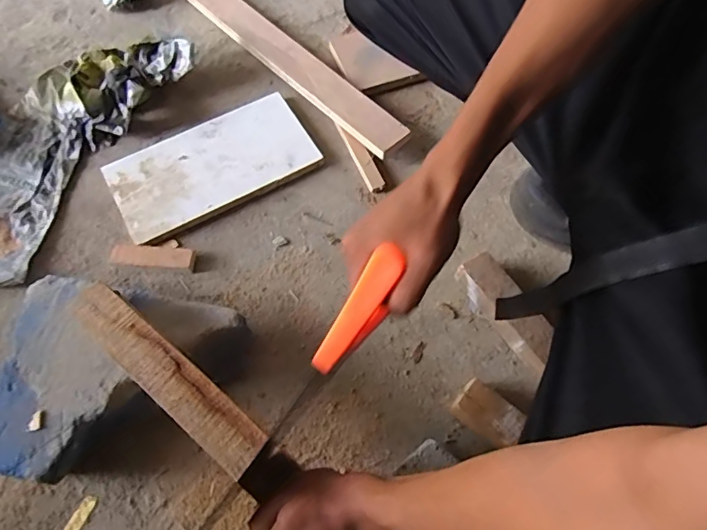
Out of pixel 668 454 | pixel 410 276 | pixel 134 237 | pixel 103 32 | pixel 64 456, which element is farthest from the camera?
pixel 103 32

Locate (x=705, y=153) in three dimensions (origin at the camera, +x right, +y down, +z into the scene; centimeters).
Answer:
(27.5, -8.7, 38.2)

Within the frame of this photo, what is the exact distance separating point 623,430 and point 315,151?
0.556 m

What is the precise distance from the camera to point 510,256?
658mm

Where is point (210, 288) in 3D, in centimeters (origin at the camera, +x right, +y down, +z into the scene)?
(-18.1, 3.0, 63.3)

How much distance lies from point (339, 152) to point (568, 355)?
1.504 ft

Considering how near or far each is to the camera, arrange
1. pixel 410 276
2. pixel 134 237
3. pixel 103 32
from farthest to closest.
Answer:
pixel 103 32, pixel 134 237, pixel 410 276

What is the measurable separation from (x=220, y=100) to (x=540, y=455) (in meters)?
0.679

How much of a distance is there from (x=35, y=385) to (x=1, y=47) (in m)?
0.581

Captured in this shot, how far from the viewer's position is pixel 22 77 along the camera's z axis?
0.767 metres

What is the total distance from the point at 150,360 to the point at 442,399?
32.2 cm

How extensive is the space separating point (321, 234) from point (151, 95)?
13.30 inches

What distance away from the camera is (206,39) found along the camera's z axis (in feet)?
2.623

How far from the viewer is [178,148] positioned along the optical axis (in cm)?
69.7

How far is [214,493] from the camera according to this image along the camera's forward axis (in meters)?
0.538

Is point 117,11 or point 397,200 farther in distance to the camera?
point 117,11

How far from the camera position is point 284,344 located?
0.607 metres

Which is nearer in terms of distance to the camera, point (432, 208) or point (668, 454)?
point (668, 454)

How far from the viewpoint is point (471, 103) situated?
354 mm

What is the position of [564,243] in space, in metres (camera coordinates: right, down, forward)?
(0.272, -0.027, 0.635)

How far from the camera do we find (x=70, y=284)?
0.554m

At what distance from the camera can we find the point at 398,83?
764 mm

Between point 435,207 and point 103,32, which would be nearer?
point 435,207
